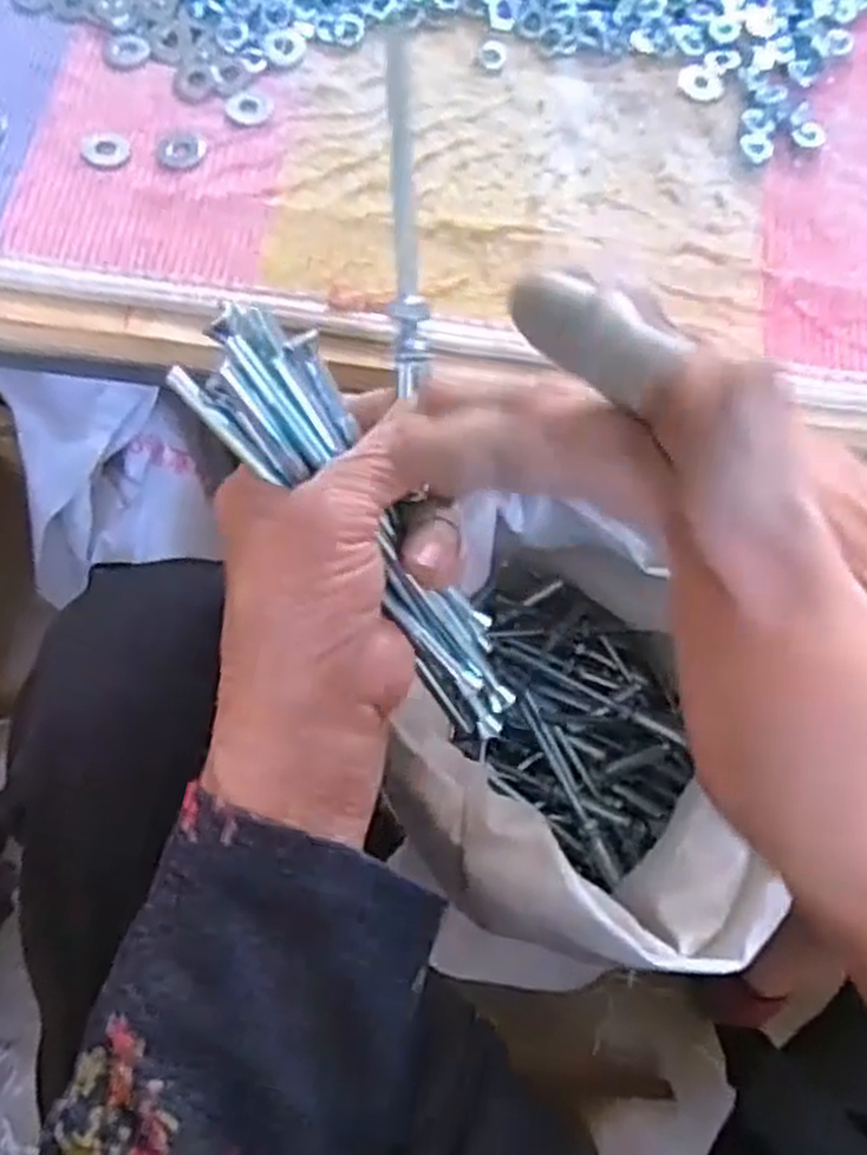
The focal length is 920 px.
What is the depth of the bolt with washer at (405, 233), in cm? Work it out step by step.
Edges: (401, 28), (410, 398)
True span ≈ 11.9 cm
Span in the image = √((410 - 401)² + (398 - 28)²) = 370 px
Depth = focal length · true span / span in the image = 920 · 11.9 / 370 = 29.6 cm
